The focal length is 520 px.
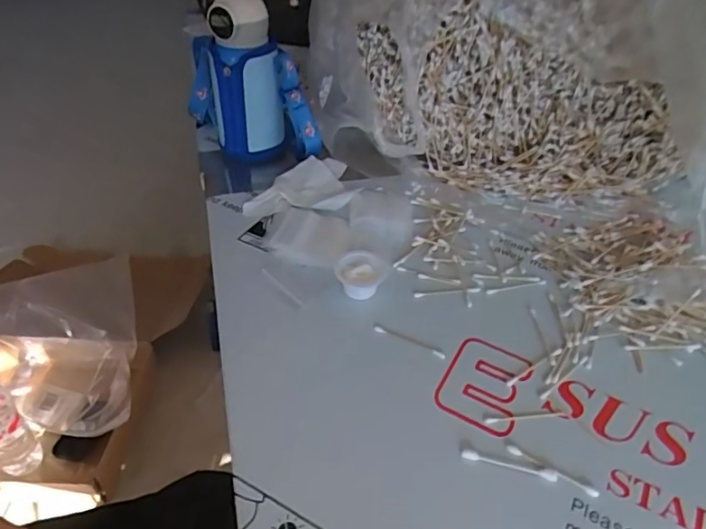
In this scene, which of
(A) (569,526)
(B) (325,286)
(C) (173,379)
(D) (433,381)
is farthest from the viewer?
(C) (173,379)

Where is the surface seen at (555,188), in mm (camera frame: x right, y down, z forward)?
(263, -99, 678)

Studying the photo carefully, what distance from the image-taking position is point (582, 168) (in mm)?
682

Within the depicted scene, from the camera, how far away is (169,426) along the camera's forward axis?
3.057 feet

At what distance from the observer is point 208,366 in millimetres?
1002

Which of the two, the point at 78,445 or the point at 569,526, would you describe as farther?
the point at 78,445

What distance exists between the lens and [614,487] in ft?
1.317

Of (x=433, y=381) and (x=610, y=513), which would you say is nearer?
(x=610, y=513)

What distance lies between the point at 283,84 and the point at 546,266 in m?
0.407

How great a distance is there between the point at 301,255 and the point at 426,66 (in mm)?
294

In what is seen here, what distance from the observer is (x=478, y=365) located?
48.2cm

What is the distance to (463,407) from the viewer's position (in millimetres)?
448

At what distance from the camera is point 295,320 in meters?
0.522

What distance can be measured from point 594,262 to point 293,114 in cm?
41.7

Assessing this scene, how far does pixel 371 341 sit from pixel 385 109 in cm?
33.0

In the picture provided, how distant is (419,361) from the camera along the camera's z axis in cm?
48.1

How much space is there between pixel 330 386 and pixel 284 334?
7.8 cm

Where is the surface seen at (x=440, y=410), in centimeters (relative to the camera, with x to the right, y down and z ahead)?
(7.4, 12.4, 44.5)

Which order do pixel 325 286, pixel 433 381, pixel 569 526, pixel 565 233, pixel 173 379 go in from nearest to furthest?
1. pixel 569 526
2. pixel 433 381
3. pixel 325 286
4. pixel 565 233
5. pixel 173 379

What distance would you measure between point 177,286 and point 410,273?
868 millimetres

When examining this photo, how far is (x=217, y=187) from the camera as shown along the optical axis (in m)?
0.709

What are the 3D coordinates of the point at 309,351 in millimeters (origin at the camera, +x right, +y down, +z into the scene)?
(-41, 82, 494)

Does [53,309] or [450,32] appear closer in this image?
[450,32]
